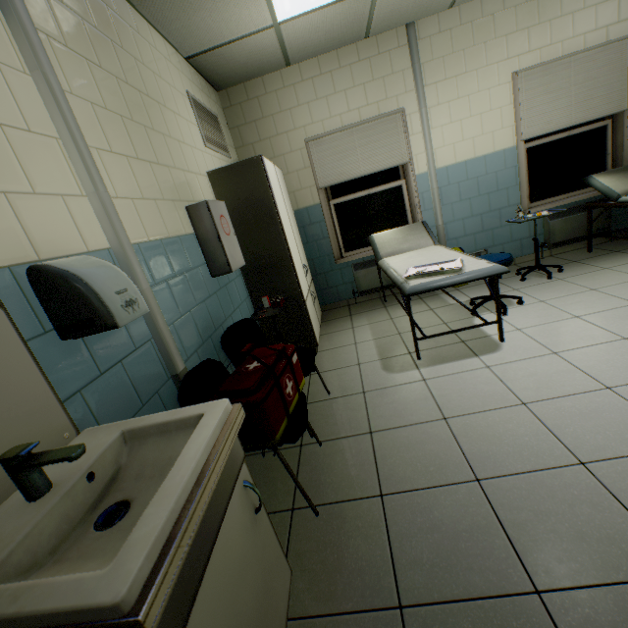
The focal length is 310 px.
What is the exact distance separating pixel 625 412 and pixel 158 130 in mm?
3532

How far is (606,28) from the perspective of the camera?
3738 millimetres

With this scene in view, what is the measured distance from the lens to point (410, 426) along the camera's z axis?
2113 millimetres

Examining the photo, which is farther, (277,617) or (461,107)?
(461,107)

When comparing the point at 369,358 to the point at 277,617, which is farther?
the point at 369,358

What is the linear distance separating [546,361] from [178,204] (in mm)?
3011

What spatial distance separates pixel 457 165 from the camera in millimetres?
4285

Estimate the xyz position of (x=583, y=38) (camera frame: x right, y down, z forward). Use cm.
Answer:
(324, -331, 378)

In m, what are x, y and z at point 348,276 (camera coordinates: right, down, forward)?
(0.54, -0.58, 4.85)

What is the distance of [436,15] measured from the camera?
12.4 feet

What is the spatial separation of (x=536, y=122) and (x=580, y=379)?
12.0 feet

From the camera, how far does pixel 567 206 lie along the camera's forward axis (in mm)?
4375

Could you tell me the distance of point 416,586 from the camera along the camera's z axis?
1265mm

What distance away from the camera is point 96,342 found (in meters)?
1.35

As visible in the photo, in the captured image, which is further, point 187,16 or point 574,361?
point 187,16

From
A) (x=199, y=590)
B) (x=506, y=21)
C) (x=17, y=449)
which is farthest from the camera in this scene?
(x=506, y=21)

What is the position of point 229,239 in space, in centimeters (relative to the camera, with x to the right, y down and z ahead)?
(-73, -63, 269)

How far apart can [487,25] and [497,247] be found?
2.71m

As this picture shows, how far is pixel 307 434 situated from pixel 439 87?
4459 mm

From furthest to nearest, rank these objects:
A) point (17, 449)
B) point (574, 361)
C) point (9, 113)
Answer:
point (574, 361)
point (9, 113)
point (17, 449)

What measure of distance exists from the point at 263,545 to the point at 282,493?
0.77m

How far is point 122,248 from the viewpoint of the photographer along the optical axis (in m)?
1.57

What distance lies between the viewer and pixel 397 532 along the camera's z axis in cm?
148
